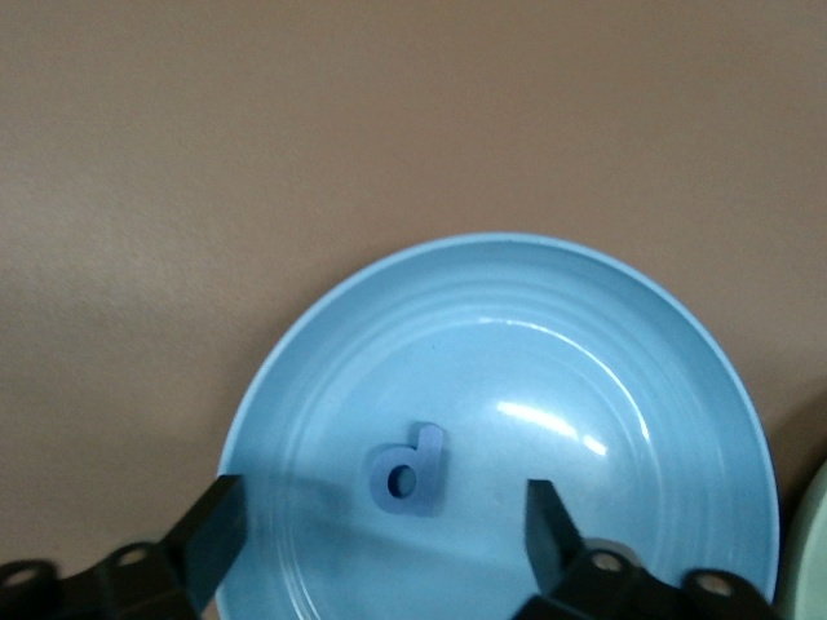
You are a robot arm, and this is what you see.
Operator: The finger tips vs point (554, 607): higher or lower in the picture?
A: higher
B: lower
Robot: A
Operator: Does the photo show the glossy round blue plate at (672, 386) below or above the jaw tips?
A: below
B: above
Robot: B
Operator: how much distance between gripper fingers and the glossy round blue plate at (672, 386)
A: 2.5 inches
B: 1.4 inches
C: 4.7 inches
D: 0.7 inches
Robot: C
